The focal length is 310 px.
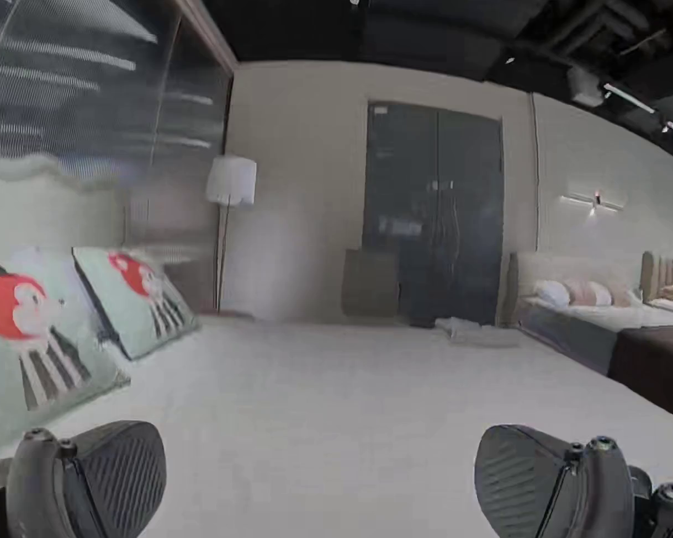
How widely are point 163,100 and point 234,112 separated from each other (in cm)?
123.7

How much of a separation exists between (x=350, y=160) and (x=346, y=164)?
0.188 feet

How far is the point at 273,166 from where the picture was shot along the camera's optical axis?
9.286ft

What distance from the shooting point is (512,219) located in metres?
2.917

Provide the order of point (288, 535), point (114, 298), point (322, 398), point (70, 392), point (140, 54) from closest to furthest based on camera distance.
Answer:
point (288, 535), point (70, 392), point (322, 398), point (114, 298), point (140, 54)

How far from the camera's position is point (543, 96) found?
2.803 m

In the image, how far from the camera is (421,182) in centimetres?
288.2

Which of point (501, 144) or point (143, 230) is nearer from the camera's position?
point (143, 230)

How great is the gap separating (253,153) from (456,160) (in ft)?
6.490

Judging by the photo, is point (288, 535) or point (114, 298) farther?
point (114, 298)

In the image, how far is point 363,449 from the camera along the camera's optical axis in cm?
48.9

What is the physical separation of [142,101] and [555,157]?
3856mm

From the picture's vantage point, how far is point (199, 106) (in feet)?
7.194

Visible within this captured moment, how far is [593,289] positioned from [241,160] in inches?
131.22

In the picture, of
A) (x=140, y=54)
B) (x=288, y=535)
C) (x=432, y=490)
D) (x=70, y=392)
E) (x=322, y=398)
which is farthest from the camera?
(x=140, y=54)

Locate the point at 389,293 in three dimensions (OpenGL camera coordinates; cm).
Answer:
(34.8, -15.8, -203.7)

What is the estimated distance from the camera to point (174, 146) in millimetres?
1900

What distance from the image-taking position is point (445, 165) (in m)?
2.875

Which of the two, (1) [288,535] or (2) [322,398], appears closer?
(1) [288,535]

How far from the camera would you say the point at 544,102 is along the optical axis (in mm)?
2809

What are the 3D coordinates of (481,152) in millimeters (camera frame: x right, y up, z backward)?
(1481, 1202, -2870)

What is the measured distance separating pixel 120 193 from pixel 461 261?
284.7 centimetres

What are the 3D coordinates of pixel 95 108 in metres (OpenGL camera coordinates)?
(-1.106, 0.766, -1.051)
